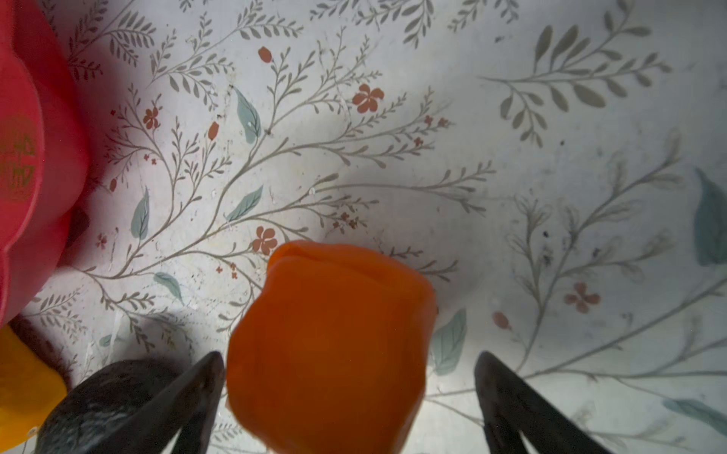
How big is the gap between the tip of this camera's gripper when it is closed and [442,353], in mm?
54

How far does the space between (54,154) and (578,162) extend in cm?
25.0

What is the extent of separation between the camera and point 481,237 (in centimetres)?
11.7

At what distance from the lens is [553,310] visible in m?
0.111

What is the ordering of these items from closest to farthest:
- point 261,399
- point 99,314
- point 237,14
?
point 261,399
point 237,14
point 99,314

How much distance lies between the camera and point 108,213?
0.563ft

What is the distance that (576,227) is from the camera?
10.8cm

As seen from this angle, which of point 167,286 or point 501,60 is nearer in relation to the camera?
point 501,60

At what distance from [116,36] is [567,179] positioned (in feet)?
0.884

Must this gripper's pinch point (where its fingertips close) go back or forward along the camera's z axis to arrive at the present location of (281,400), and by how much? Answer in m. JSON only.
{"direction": "back", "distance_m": 0.022}

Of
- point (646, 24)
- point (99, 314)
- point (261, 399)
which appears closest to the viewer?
point (261, 399)

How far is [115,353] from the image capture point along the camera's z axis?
174mm

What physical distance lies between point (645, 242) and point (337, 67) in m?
0.153

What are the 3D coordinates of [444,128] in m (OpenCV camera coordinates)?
(0.044, -0.041, 0.120)

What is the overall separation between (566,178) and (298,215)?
125 mm

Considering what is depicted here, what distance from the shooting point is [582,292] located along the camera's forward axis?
0.108 m

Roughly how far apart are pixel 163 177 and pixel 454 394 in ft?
0.658

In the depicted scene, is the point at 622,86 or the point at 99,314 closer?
the point at 622,86

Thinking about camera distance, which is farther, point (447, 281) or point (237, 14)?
point (237, 14)

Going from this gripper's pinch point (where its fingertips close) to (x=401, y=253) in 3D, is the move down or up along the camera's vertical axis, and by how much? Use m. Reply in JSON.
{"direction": "up", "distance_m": 0.035}

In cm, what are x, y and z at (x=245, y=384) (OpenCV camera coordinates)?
(-3.1, 4.6, 7.6)

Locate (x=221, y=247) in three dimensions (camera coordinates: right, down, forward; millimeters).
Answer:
(-76, 15, 151)

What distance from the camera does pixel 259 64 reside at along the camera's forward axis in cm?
14.2

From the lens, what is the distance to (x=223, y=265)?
0.151 metres

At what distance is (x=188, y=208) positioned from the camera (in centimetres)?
15.6

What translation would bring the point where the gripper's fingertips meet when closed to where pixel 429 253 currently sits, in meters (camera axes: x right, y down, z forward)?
(0.039, -0.036, 0.029)

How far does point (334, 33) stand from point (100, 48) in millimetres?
163
